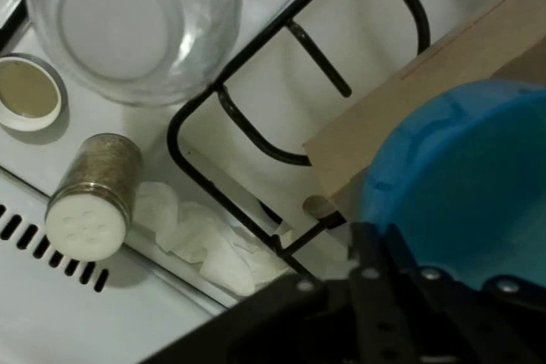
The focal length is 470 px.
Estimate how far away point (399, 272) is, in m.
0.133
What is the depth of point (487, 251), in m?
0.223
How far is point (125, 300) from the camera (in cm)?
32.4
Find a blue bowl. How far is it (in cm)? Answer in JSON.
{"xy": [521, 178], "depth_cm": 20.7}
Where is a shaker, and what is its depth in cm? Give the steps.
Pixel: (89, 209)
Edges: (60, 183), (132, 210)
Size in the image = sqrt((132 - 60)**2 + (210 - 183)**2) = 77 px
Actual size ~ 3.8 cm
Distance from the camera = focal length * actual size / size in the image = 470 * 3.8 / 77 = 23.2 cm
